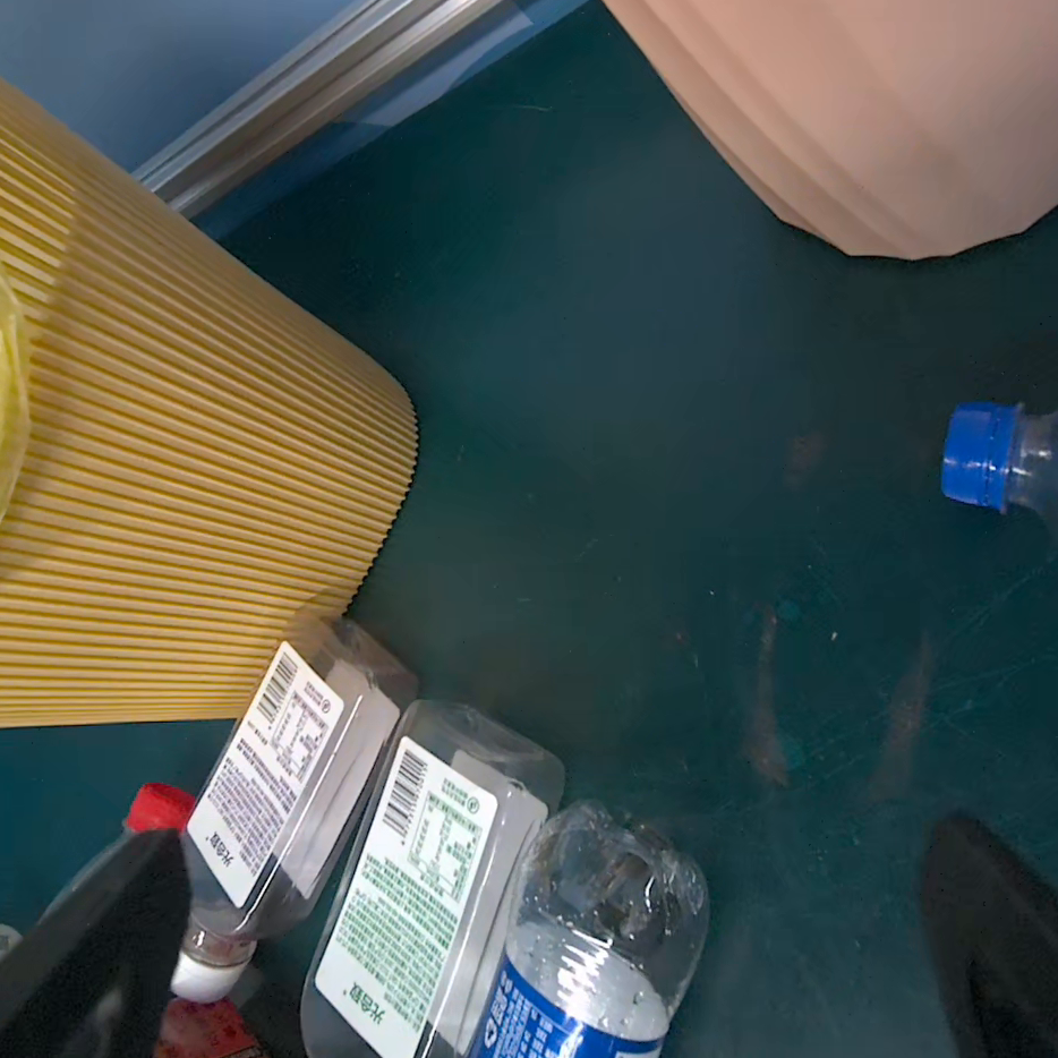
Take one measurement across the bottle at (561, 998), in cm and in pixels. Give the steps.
True size ≈ 5.4 cm
Endpoints: (497, 977), (666, 1032)
Size in the image = √((666 − 497)² + (1032 − 977)²) = 178 px
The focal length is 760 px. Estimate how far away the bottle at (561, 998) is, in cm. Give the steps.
Distance from the camera = focal length × true size ÷ size in the image = 760 × 5.4 ÷ 178 = 23.1 cm
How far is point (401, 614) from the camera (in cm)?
38.2
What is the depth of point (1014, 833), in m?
0.231
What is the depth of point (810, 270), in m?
0.322
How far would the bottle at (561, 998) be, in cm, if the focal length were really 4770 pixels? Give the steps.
Distance from the camera = focal length × true size ÷ size in the image = 4770 × 5.4 ÷ 178 = 144.7 cm
